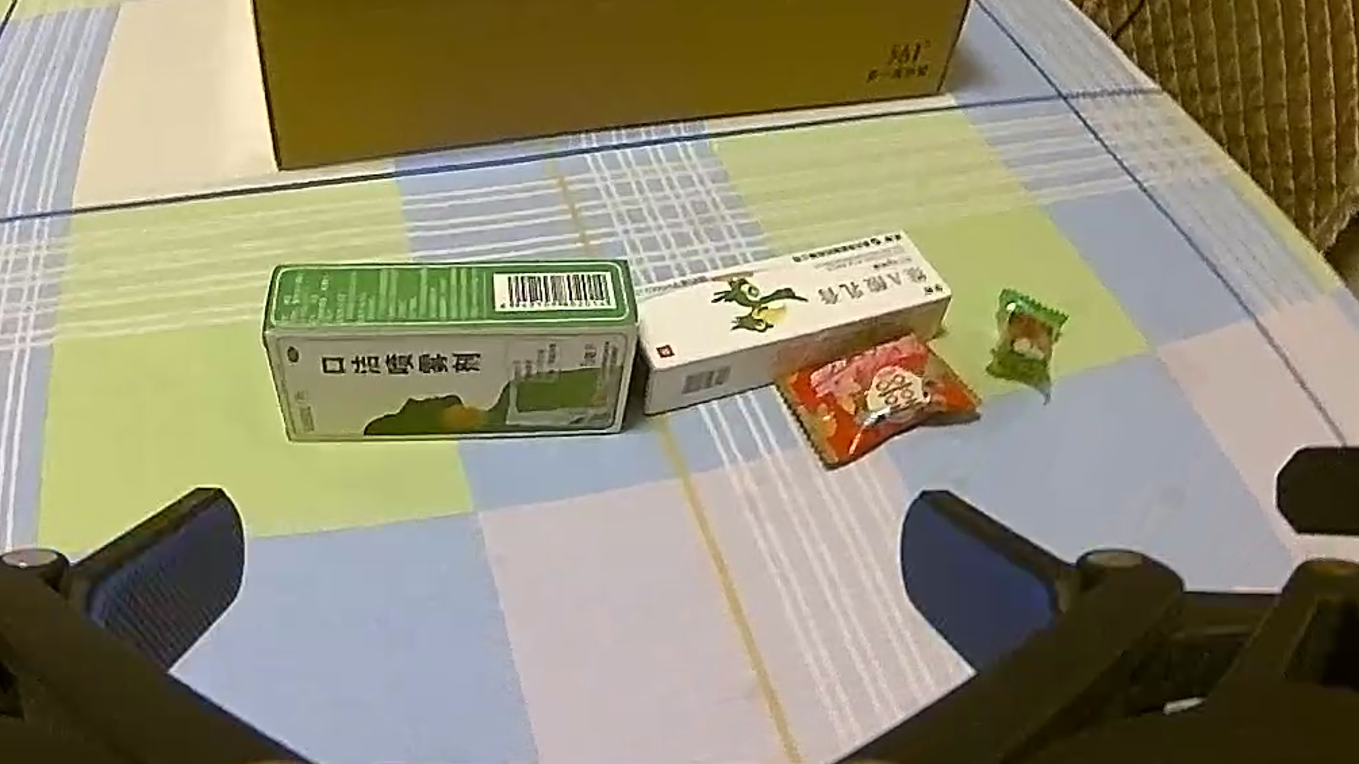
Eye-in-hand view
If the red snack packet at pixel (879, 400) and the green box at pixel (453, 353) were moved into a crowded drawer, which would need the smaller clear patch, the green box at pixel (453, 353) or the red snack packet at pixel (879, 400)? -> the red snack packet
If an opening were sized for the red snack packet at pixel (879, 400) but the green box at pixel (453, 353) needed to pass through, would it be too narrow or too wide? -> too narrow
